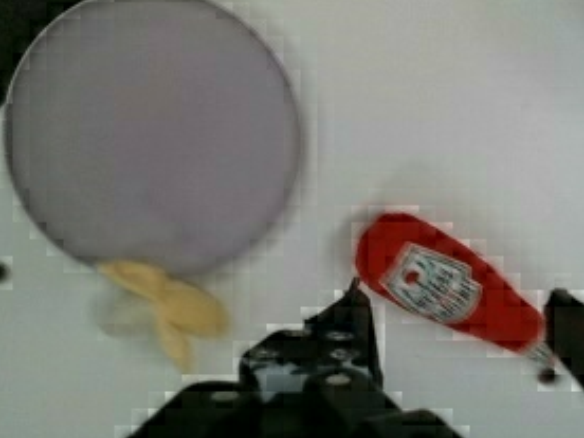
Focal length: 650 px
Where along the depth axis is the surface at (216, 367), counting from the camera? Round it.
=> ~58 cm
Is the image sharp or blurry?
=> The image is blurry and looks low in resolution.
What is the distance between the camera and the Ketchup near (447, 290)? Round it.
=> ~55 cm
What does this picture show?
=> A black gripper is above a white surface holding a round greyish-purple disc, a yellowish-orange object and a red bottle-shaped item with a label.
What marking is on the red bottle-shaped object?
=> It has a pale label with dark, unreadable print and a small red mark.
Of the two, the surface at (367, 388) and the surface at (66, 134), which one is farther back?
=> The surface at (66, 134)
